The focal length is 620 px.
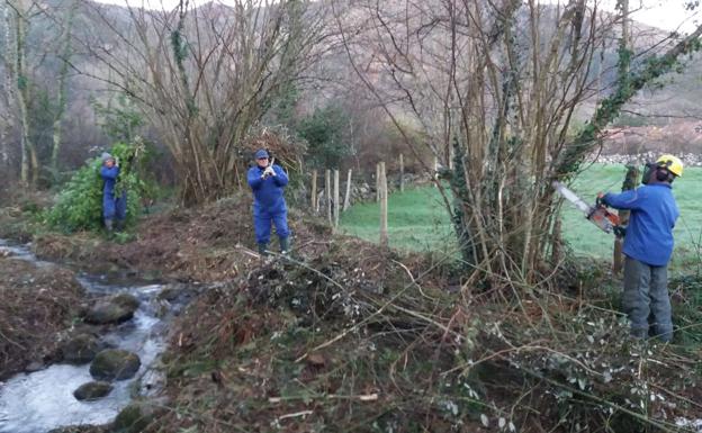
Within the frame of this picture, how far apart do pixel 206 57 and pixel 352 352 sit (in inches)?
375

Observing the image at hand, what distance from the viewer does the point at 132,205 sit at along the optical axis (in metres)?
13.0

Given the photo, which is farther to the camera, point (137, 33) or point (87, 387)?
point (137, 33)

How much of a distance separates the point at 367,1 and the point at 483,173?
8.79 feet

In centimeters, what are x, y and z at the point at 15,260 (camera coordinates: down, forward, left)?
(72, 1020, 551)

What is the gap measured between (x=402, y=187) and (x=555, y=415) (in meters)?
19.4

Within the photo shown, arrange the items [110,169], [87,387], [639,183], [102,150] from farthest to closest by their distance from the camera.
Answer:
[102,150]
[110,169]
[639,183]
[87,387]

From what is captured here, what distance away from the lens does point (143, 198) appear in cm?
1489

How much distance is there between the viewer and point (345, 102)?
22484 millimetres

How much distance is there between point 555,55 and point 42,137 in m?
18.4

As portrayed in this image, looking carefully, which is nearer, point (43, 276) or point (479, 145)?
point (479, 145)

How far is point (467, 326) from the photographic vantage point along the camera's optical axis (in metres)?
5.18

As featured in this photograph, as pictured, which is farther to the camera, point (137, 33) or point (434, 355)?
point (137, 33)

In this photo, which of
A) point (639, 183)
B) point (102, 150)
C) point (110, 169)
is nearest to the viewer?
point (639, 183)

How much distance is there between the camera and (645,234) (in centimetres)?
581

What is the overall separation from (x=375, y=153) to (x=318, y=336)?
1880 cm

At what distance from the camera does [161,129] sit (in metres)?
14.2

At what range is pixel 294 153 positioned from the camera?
14.1 meters

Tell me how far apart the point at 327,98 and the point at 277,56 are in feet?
29.8

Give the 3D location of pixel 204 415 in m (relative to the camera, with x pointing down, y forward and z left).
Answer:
(1.57, 4.91, 1.16)

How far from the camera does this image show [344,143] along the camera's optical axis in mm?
21625

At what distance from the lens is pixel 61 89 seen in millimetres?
19797

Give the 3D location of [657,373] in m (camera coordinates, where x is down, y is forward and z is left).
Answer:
(1.30, 5.14, -2.54)
